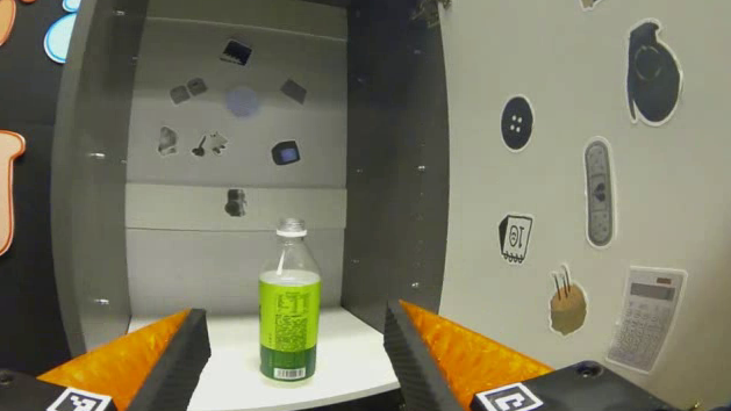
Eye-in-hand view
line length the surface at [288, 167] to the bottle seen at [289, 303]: 301 mm
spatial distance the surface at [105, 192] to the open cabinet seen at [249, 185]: 246 mm
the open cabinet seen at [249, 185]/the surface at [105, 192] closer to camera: the surface at [105, 192]
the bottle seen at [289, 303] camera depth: 335 mm
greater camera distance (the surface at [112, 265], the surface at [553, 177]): the surface at [112, 265]
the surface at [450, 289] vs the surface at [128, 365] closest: the surface at [128, 365]
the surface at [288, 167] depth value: 575 mm
